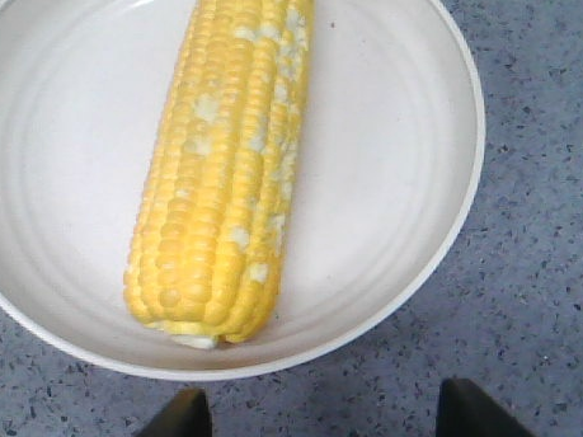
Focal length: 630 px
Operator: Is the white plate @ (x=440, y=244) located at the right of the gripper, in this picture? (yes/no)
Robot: yes
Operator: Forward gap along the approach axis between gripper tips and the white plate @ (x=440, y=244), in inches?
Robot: 3.7 inches
